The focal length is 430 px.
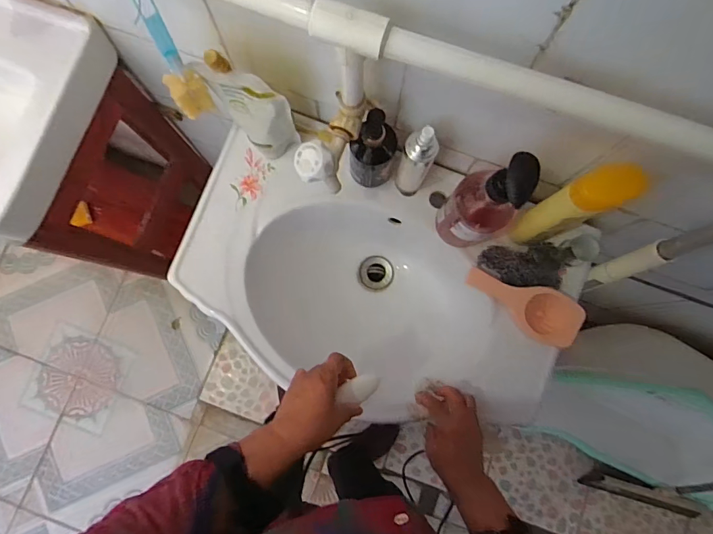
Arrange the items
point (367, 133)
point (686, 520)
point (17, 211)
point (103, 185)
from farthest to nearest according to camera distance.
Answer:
1. point (686, 520)
2. point (103, 185)
3. point (17, 211)
4. point (367, 133)

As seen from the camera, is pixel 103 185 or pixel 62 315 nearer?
pixel 103 185

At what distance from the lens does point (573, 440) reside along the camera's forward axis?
125.2 cm

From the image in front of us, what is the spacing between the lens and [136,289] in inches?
53.06

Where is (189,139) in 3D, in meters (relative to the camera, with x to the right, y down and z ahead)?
(-0.366, -0.279, 0.947)

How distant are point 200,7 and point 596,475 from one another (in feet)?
4.753

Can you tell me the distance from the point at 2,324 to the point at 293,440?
1.338m

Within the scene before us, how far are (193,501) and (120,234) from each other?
0.938m

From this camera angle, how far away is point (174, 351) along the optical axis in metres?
1.327

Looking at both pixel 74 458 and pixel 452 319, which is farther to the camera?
pixel 74 458

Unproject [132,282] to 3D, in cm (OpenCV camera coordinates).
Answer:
(-69.9, 4.8, 134.9)

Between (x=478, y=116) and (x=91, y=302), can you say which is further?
(x=91, y=302)

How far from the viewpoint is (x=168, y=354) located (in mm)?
1327

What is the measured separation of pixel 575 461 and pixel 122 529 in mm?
1276

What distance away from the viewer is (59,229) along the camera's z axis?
2.378 feet

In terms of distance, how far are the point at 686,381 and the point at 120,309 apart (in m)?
1.556

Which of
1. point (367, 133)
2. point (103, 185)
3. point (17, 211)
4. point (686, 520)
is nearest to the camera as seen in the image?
point (367, 133)

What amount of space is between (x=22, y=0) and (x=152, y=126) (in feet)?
1.021

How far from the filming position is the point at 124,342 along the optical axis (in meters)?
1.334

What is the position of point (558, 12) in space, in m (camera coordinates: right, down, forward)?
(0.163, -0.206, 0.349)

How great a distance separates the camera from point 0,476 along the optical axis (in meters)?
1.262

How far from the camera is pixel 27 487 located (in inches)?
49.59

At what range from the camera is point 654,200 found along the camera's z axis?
66.2cm
